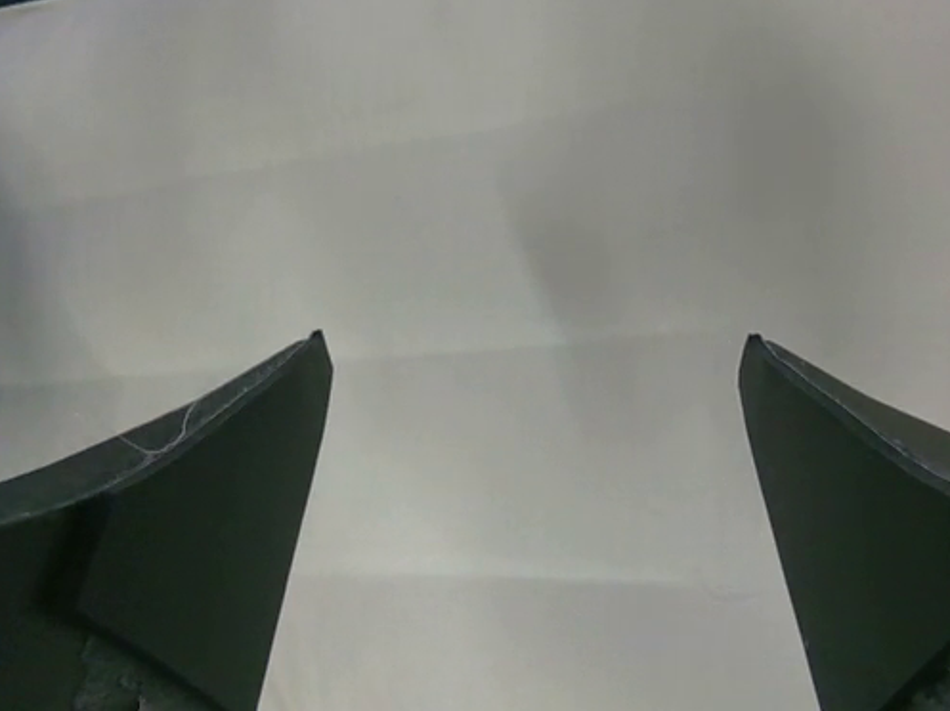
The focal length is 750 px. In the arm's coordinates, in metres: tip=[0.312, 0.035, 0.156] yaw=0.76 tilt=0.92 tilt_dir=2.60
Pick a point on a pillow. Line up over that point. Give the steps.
Pillow: at (574, 262)
Going straight down, the gripper lands at: (608, 330)
Offset right in the image ≈ -0.010 m
Offset up in the image ≈ 0.019 m
Image right, in the arm's axes = (cos(yaw), sin(yaw)) = (cos(0.76), sin(0.76)) = (0.725, 0.689)
Image up, in the arm's axes = (-sin(yaw), cos(yaw)) = (-0.689, 0.725)
Move = offset right · image right + offset up · image up = -0.010 · (0.725, 0.689) + 0.019 · (-0.689, 0.725) = (-0.020, 0.007) m
New position = tip + move = (0.312, 0.035) + (-0.020, 0.007) = (0.292, 0.042) m
Distance to move = √((-0.020)² + 0.007²) = 0.021 m
Already lined up (within 0.02 m)? 0.021 ≥ 0.02, so no
